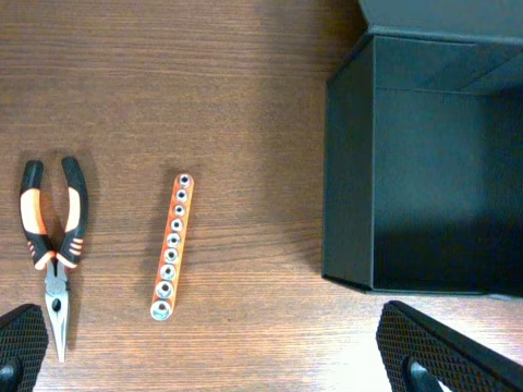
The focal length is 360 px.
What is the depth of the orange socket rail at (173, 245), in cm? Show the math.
Physical size ≈ 12.0 cm
Opposite edges: (160, 319), (186, 174)
Size in pixels = sqrt((186 - 160)^2 + (319 - 174)^2) = 147 px
Depth = focal length * physical size / size in pixels = 360 * 12.0 / 147 = 29.4 cm
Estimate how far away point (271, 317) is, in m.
0.30
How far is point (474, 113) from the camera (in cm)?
33.1
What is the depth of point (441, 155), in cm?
32.5
